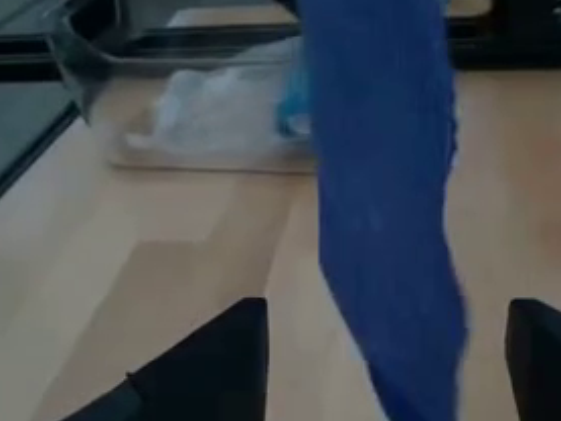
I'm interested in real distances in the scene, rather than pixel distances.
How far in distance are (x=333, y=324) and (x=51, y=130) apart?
31.9 cm

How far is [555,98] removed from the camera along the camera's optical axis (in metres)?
0.464

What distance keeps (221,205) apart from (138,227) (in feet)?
0.169

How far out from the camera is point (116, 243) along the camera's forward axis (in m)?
0.394

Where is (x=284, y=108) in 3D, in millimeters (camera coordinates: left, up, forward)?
(-3, 70, 454)

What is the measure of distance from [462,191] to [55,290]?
0.784 ft

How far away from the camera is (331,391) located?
0.928 feet

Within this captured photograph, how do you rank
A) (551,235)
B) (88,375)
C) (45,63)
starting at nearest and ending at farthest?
(88,375) → (551,235) → (45,63)

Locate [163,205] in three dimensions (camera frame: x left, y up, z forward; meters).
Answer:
(0.073, 0.003, 0.419)

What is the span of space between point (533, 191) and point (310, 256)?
5.46 inches

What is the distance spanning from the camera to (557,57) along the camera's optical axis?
497mm

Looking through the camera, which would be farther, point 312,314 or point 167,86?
point 167,86

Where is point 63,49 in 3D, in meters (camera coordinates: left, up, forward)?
(0.135, 0.101, 0.421)

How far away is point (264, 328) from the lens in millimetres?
102

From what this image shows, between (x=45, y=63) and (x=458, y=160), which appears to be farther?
(x=45, y=63)

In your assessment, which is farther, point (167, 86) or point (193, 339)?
point (167, 86)

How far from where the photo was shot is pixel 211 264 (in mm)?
366

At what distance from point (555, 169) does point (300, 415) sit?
229mm

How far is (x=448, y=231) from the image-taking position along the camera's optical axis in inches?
14.21

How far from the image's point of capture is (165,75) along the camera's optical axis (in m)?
0.526

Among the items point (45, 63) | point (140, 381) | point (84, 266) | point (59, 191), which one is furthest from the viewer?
point (45, 63)

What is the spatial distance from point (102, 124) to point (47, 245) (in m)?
0.119

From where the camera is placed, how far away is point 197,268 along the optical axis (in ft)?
1.194
